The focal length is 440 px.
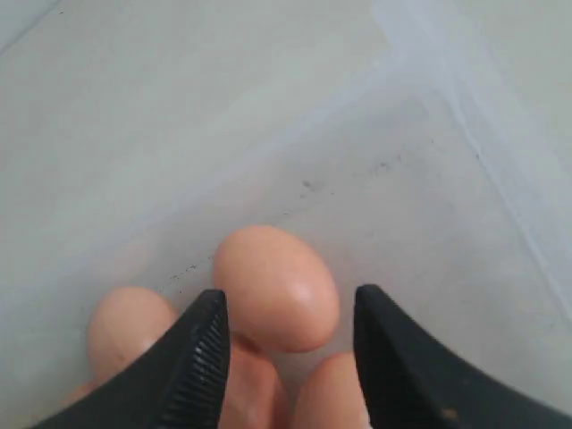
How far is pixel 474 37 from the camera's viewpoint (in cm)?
19.6

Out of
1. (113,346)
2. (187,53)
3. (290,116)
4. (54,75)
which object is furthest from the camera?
(54,75)

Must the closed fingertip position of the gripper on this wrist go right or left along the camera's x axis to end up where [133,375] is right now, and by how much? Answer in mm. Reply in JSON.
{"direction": "left", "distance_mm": 28}

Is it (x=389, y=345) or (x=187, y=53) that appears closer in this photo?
(x=389, y=345)

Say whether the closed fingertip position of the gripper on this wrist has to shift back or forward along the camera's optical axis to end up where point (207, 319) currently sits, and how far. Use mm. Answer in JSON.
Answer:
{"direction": "back", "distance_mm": 23}

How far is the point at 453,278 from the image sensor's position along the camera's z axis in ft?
0.599

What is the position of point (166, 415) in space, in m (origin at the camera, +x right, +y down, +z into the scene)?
(-0.017, 0.032, 0.065)

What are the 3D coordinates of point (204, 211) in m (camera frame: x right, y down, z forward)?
(-0.044, 0.008, 0.241)

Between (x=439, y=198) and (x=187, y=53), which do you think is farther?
(x=187, y=53)

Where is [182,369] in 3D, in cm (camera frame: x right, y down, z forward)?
(-1.8, 3.0, 7.8)

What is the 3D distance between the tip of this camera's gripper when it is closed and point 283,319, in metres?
0.038

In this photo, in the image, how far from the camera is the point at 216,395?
0.102 meters

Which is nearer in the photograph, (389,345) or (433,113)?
(389,345)

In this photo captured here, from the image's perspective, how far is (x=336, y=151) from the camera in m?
0.215

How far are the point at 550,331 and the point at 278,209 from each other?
124 mm

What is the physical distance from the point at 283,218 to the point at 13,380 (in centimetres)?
19.9

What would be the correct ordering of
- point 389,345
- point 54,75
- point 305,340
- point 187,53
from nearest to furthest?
point 389,345 < point 305,340 < point 187,53 < point 54,75

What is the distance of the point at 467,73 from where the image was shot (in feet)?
0.639

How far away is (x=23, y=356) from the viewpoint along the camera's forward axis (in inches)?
10.68

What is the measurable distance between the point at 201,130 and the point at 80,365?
0.486ft

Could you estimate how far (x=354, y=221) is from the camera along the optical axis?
0.671 ft

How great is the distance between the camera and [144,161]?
0.874 ft

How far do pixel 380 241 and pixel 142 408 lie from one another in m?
0.147

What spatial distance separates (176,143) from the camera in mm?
259

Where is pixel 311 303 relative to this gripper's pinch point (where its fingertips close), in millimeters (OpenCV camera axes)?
(8, 4, 36)

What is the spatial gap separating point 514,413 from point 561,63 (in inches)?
6.50

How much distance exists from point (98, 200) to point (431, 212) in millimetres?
198
